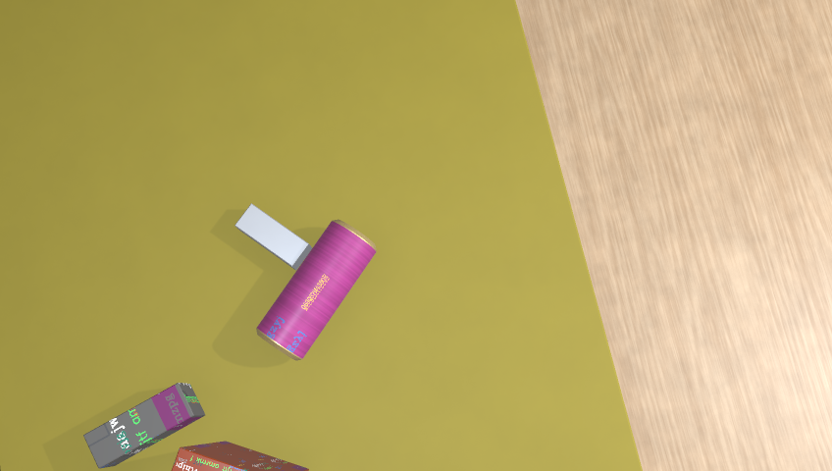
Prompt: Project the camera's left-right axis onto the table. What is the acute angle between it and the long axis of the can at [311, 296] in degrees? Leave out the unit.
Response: 56

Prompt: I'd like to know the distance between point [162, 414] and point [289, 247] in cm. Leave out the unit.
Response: 20

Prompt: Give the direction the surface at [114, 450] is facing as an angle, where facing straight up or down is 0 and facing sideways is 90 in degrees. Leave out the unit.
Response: 0

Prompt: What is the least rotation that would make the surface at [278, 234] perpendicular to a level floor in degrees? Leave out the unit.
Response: 90

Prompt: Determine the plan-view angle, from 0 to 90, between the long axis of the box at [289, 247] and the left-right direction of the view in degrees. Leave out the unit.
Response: 35

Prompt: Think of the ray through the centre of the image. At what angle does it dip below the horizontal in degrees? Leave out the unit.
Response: 78

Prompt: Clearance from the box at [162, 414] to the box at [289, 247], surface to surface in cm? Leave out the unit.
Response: 15

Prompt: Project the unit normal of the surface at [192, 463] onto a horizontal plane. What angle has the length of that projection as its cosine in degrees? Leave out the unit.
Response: 90

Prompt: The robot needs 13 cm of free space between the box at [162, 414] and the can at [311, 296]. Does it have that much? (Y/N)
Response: N

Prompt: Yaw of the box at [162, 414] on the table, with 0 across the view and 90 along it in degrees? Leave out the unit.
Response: 29

